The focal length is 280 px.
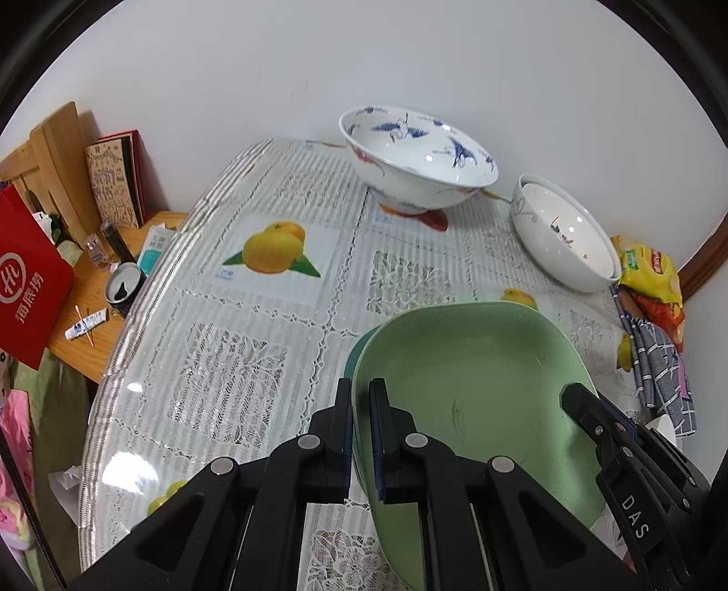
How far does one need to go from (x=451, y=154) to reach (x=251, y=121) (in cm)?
29.8

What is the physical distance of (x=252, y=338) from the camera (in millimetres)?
199

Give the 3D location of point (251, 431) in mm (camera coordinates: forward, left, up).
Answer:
(168, 72, -77)

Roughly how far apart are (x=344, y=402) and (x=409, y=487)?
0.04 m

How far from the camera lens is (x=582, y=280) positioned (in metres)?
0.25

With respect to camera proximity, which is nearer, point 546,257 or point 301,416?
point 301,416

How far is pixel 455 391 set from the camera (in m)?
0.14

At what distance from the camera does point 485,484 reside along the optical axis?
0.205 feet

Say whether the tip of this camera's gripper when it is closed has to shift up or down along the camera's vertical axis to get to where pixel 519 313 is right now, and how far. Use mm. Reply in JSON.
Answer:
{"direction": "up", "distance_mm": 37}

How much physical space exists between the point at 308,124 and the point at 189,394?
37.7 cm

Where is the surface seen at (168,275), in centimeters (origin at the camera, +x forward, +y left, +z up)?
(21.0, 17.3, 3.7)

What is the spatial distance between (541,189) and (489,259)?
0.596 feet

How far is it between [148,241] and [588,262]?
710 millimetres

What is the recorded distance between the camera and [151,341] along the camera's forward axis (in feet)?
0.59

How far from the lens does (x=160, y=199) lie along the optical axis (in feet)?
1.49

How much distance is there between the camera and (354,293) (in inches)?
9.20

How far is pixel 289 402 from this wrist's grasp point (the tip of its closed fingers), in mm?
75

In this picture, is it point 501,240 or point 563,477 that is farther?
point 501,240

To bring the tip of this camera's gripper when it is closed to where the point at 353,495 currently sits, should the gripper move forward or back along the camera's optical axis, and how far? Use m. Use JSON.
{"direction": "forward", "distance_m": 0.029}

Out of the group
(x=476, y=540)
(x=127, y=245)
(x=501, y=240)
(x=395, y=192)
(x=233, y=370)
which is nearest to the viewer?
(x=476, y=540)

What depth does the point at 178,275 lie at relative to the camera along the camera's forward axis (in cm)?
21.2

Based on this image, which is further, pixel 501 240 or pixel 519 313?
pixel 501 240

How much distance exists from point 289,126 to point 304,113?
0.03 meters

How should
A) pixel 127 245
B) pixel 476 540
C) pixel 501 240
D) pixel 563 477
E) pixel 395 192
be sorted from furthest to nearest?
pixel 127 245
pixel 501 240
pixel 395 192
pixel 563 477
pixel 476 540

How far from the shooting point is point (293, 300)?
8.66 inches

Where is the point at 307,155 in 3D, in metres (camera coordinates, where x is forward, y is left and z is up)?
(0.329, 0.071, 0.217)

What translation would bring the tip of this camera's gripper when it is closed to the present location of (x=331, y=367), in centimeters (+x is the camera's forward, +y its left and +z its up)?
(7.0, 2.0, -0.1)
